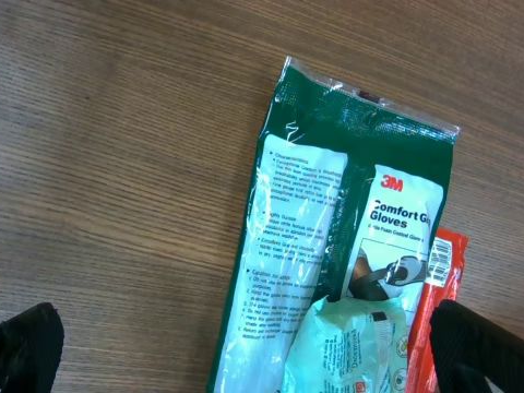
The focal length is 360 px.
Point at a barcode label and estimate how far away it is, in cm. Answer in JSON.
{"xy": [441, 249], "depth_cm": 23.8}
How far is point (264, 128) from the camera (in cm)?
20.4
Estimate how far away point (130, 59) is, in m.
0.192
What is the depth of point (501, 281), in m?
0.265
